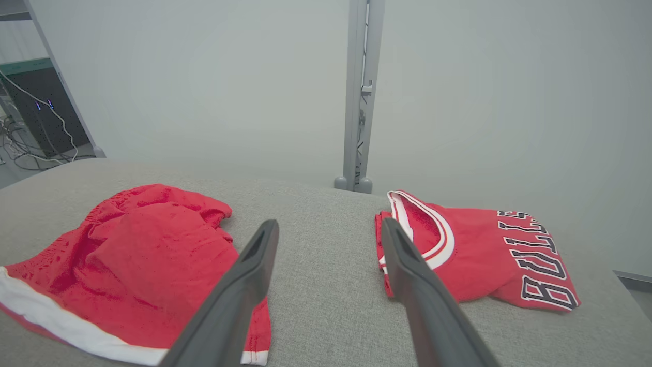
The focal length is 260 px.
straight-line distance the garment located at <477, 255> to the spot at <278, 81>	61 centimetres
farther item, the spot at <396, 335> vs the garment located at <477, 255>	The garment located at <477, 255>
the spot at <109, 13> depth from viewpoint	71 centimetres
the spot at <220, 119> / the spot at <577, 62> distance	86 centimetres
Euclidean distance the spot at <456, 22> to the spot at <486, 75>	13 centimetres
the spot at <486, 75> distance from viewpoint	56 centimetres
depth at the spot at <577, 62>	50 centimetres
